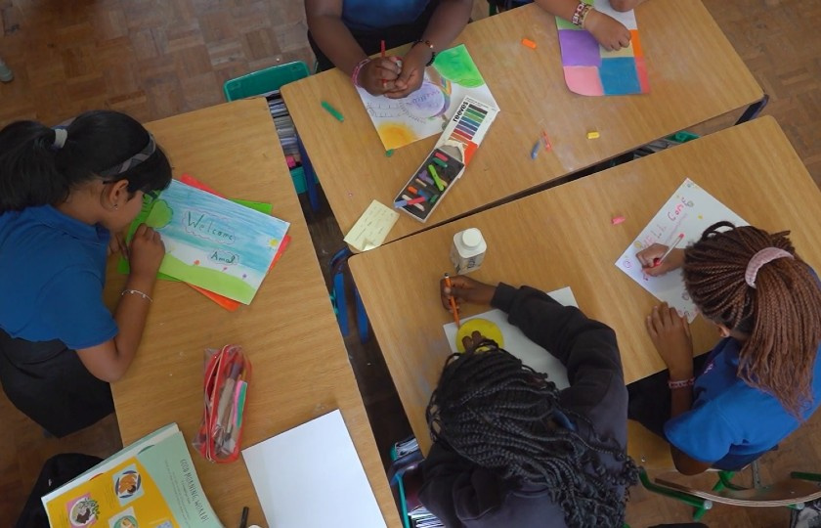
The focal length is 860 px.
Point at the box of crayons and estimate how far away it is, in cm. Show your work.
Position in the image: (446, 159)
Edge pixels: (409, 213), (485, 104)
Size in pixels = √((485 − 409)² + (213 − 104)²) = 133 px
Real size ≈ 33.8 cm
Distance = focal length × real size ÷ size in pixels = 860 × 33.8 ÷ 133 = 218.6 cm
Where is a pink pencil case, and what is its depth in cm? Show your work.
Position in the image: (224, 405)
Edge pixels: (216, 462), (232, 345)
Size in pixels = √((232 − 216)² + (462 − 345)²) = 118 px
Real size ≈ 25.3 cm
Distance = focal length × real size ÷ size in pixels = 860 × 25.3 ÷ 118 = 184.4 cm
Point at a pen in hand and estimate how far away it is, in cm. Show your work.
Position in the image: (453, 300)
Edge pixels: (446, 273), (458, 326)
Size in pixels = √((458 − 446)² + (326 − 273)²) = 54 px
Real size ≈ 12.8 cm
Distance = focal length × real size ÷ size in pixels = 860 × 12.8 ÷ 54 = 203.9 cm
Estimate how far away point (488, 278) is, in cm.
209.8
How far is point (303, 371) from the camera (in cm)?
196.8
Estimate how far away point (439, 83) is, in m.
2.299
